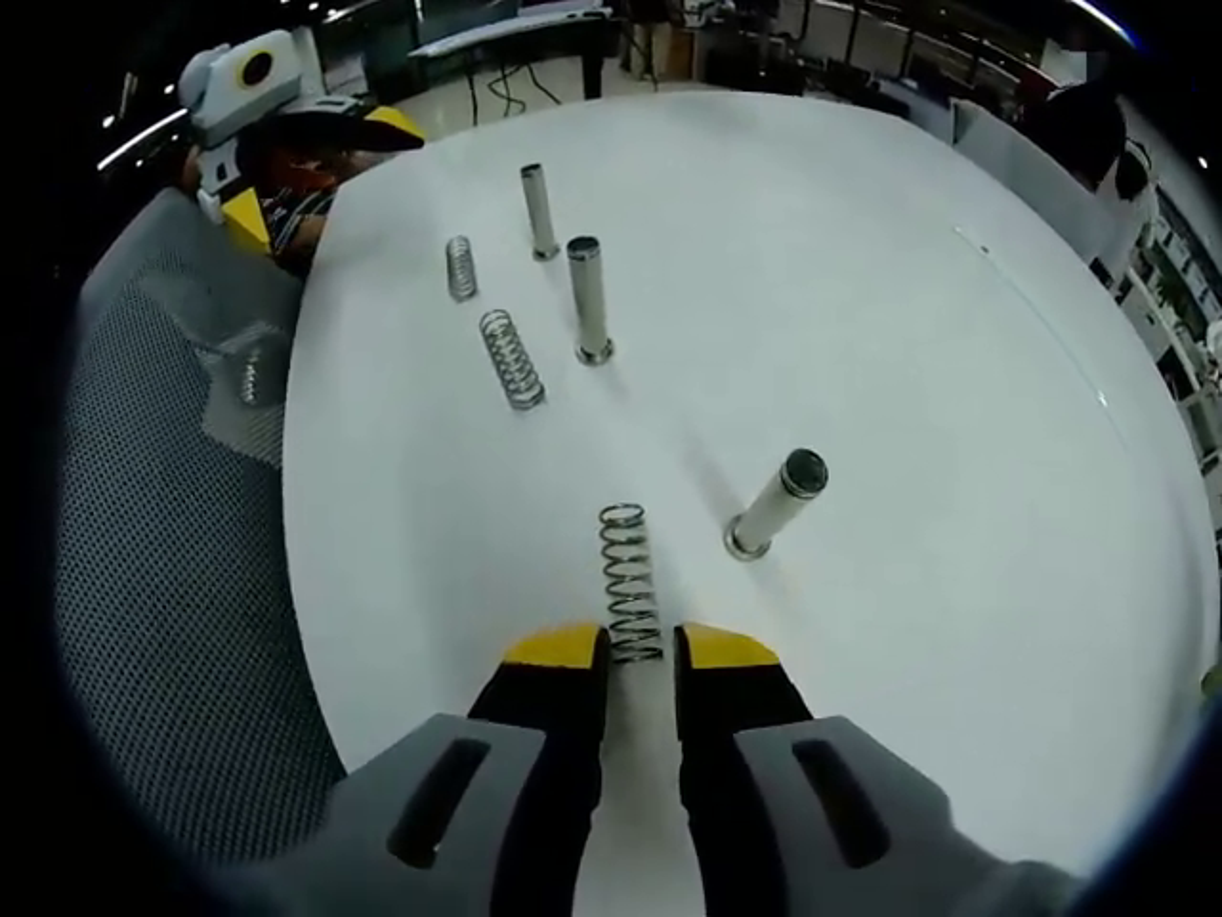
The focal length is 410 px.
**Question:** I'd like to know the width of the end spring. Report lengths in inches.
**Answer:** 0.6 inches.

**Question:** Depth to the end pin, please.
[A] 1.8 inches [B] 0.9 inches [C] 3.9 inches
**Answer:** C

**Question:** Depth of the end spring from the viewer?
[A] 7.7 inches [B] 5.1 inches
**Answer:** B

